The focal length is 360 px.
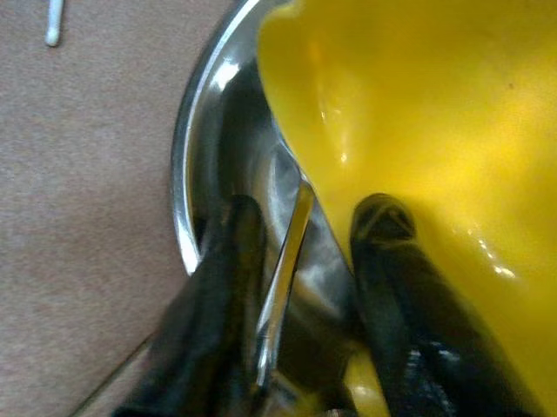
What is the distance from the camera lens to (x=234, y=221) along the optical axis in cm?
9.0

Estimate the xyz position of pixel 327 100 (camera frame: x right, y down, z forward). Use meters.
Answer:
(0.015, -0.034, 0.112)

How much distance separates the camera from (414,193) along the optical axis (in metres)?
0.108

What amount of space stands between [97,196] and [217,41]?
0.228 ft

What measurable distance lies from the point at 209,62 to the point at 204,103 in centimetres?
1.5

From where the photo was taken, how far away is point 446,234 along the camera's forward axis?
106mm

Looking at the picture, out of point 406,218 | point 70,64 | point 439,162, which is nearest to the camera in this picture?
point 406,218

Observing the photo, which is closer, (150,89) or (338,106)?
(338,106)

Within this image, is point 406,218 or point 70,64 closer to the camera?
point 406,218

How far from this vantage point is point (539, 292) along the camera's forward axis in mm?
97

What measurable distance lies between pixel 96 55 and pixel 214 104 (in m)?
0.059

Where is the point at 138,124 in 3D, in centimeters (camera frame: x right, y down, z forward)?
(-5.3, -3.1, 13.1)

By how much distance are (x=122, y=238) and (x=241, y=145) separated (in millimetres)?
50

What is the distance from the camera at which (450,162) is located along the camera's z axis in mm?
107

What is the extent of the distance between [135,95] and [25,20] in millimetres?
51

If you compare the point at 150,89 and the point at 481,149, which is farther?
the point at 150,89

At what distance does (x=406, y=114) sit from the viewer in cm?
10.8

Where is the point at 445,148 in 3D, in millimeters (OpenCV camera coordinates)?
(51, -18, 107)

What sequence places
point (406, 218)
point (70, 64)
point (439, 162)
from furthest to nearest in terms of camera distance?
point (70, 64) > point (439, 162) > point (406, 218)

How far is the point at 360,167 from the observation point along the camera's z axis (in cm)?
11.0

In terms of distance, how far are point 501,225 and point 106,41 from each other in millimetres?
164

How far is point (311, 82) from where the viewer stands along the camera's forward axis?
11.1cm

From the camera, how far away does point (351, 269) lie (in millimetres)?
95
